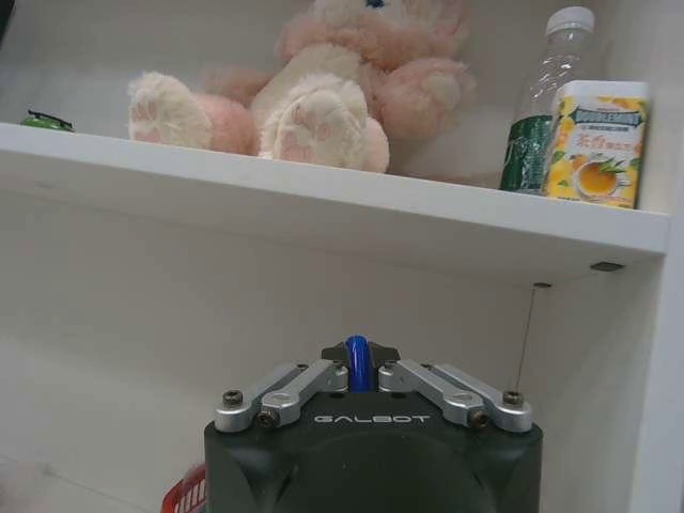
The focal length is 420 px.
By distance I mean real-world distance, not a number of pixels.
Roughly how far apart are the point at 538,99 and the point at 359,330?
267 mm

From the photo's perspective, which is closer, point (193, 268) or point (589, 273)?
point (589, 273)

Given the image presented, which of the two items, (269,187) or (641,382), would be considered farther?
(269,187)

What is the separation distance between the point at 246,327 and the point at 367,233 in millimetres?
236

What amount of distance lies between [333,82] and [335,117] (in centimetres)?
2.3

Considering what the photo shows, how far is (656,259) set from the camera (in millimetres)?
188

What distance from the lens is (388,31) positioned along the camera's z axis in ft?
1.19

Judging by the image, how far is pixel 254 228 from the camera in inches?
15.65

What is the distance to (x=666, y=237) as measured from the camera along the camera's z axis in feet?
0.60

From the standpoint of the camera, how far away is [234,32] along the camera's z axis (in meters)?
0.53

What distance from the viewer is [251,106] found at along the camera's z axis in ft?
1.20

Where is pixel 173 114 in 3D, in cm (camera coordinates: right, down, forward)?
(-11.1, -9.9, 28.5)

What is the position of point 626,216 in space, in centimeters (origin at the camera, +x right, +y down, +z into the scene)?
(13.0, -1.9, 18.6)

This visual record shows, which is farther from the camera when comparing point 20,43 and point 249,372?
point 20,43

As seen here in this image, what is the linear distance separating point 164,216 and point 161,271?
78 mm

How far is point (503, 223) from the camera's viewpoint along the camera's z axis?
19.7cm

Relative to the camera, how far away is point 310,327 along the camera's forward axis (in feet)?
1.49

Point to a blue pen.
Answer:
[357, 358]
